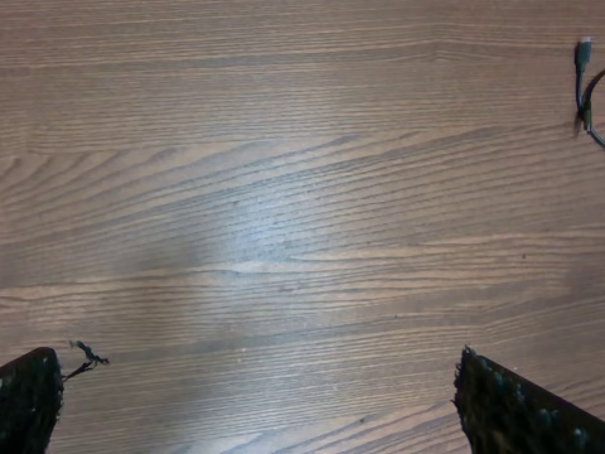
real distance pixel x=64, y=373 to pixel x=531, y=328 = 19in
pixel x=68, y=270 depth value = 14in
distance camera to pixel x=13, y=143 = 14in
